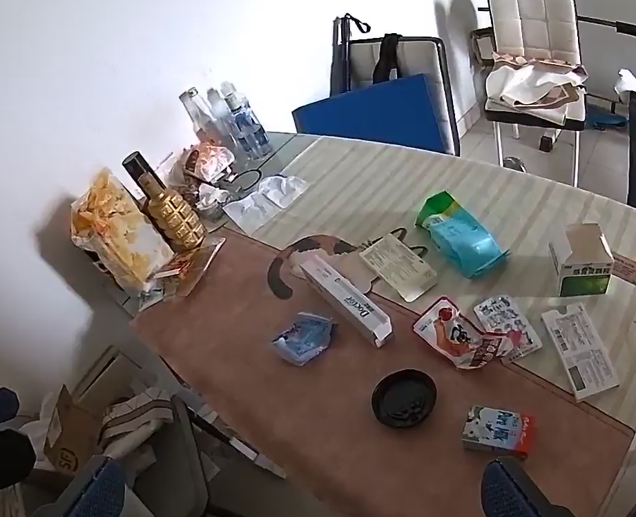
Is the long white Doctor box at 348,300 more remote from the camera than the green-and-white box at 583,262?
Yes
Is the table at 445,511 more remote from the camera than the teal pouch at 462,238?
No
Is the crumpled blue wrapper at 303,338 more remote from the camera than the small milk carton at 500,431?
Yes
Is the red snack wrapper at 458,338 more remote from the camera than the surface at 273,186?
No
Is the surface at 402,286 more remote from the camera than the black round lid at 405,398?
Yes
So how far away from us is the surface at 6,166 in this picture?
About 808 millimeters
